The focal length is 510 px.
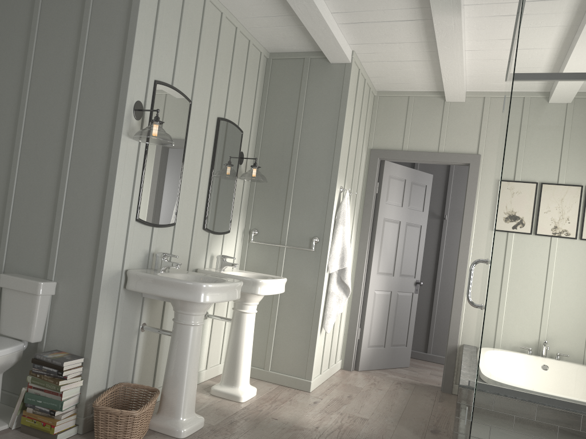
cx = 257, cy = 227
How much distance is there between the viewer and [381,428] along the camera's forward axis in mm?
3428

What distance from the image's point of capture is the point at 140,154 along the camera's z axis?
2.92 m

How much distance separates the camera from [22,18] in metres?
3.13

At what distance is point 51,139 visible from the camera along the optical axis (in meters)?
2.97

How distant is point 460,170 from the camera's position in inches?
233

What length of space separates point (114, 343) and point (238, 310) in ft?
3.43

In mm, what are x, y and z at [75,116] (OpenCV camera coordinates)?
(-1043, -637, 2896)

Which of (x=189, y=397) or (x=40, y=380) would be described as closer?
(x=40, y=380)

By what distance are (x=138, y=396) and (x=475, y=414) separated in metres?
1.90

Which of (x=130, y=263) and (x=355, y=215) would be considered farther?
(x=355, y=215)

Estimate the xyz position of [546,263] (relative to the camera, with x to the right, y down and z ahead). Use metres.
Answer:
(1.06, 0.13, 1.86)

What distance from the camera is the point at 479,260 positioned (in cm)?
229

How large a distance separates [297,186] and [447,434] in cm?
215

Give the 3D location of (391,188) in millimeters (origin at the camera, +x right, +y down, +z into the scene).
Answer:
(1352, -389, 5098)

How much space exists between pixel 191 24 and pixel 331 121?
142cm

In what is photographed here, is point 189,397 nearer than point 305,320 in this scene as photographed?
Yes

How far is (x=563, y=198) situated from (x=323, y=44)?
242 cm

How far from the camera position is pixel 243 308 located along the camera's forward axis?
3678 mm

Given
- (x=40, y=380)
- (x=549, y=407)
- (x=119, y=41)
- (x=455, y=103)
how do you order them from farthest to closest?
(x=455, y=103), (x=119, y=41), (x=40, y=380), (x=549, y=407)

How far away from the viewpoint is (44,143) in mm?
2988

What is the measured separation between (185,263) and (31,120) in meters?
1.33

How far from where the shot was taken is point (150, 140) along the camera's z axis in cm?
291

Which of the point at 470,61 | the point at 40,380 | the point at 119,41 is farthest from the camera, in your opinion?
the point at 470,61
